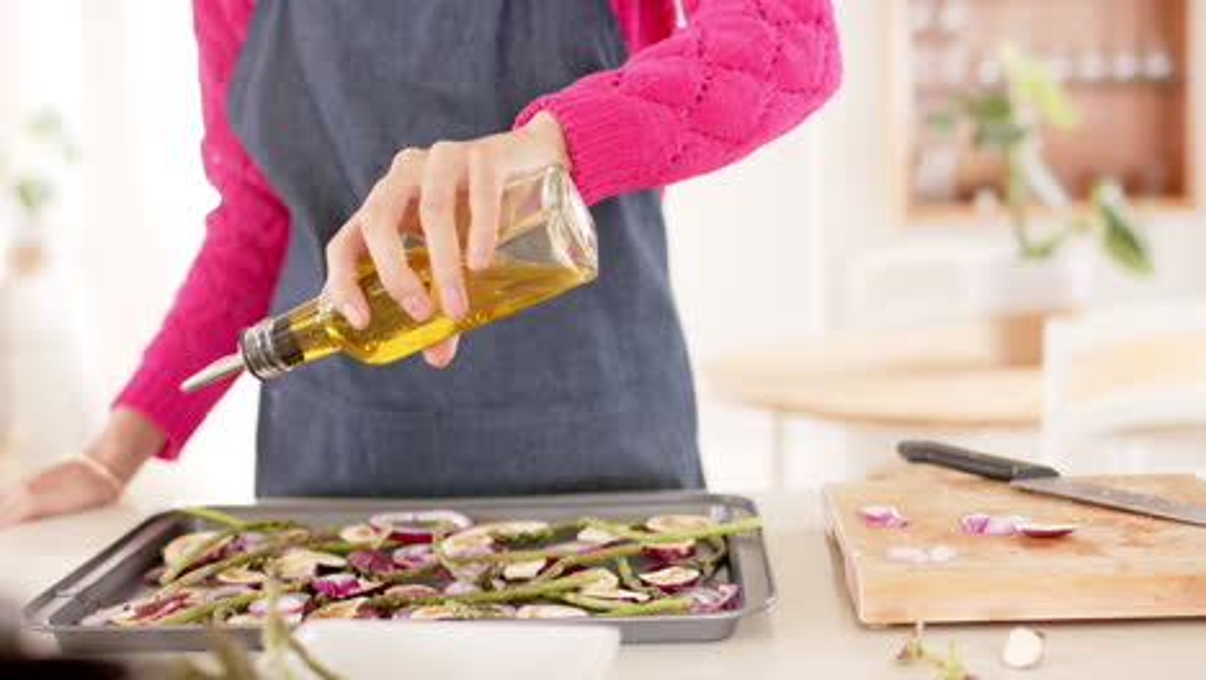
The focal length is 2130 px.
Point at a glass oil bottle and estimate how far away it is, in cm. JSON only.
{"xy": [496, 292], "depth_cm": 109.8}
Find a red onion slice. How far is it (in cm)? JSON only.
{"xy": [418, 524], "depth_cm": 126.2}
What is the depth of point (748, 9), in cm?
121.1
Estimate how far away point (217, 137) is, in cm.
149.8
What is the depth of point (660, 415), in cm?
142.6
